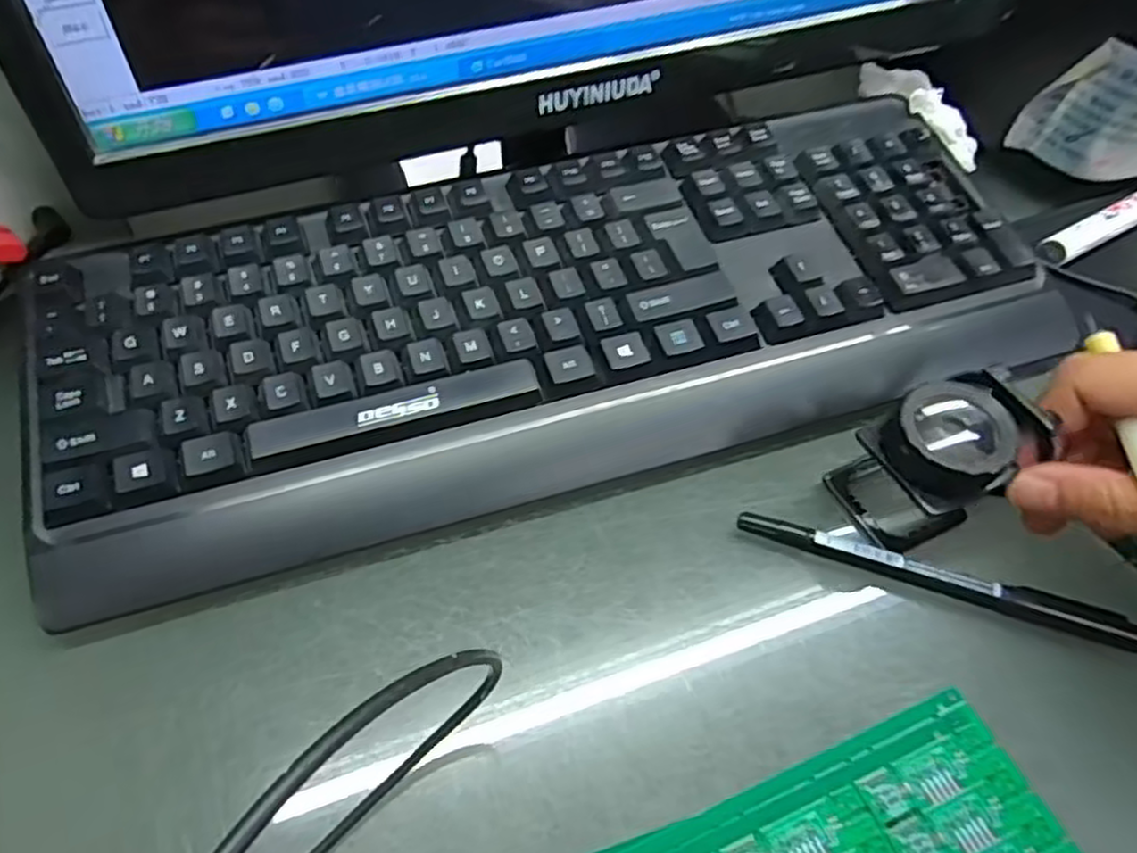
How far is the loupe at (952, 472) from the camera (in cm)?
26.7
